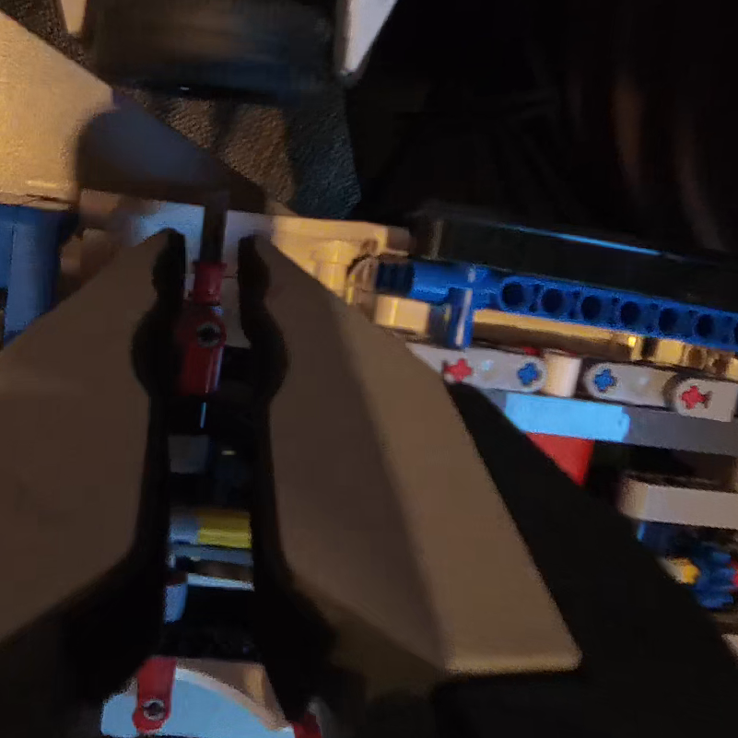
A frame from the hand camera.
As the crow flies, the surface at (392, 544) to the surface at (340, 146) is 86.2 cm.
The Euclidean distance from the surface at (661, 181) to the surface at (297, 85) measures 22.7 cm.
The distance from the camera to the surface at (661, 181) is 31.7 cm.
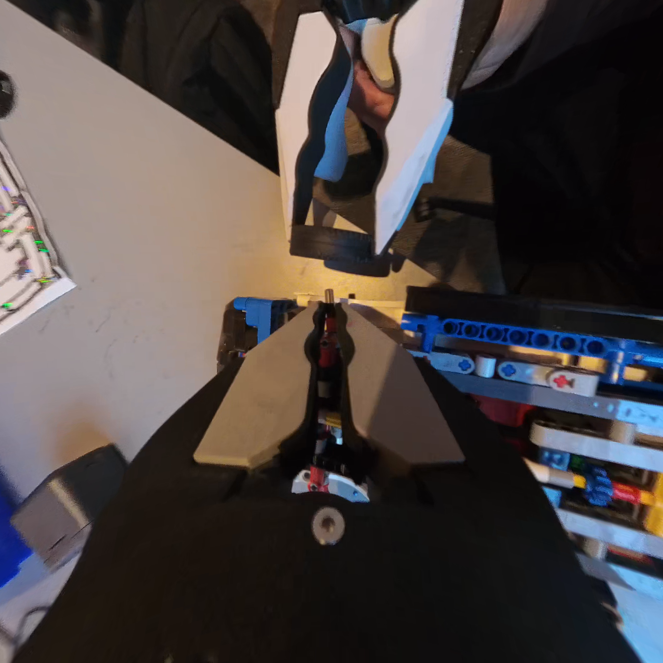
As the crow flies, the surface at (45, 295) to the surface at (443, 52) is 32.5 cm.
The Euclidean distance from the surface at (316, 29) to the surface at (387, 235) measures 9.9 cm.
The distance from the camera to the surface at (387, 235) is 12.6 cm.
